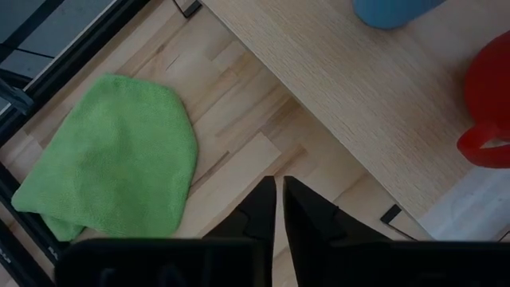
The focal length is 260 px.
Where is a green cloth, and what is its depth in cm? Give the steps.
Location: (107, 182)
Edges: (85, 226), (175, 94)
Apparent span = √((175 − 85)² + (226 − 94)²) = 160 px
Physical span ≈ 19.4 cm
Depth = focal length × physical span ÷ apparent span = 260 × 19.4 ÷ 160 = 31.5 cm
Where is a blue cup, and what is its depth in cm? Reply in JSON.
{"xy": [385, 14], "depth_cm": 17.6}
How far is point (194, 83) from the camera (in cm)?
36.0
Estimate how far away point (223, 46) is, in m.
0.359
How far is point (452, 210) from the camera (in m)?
0.193
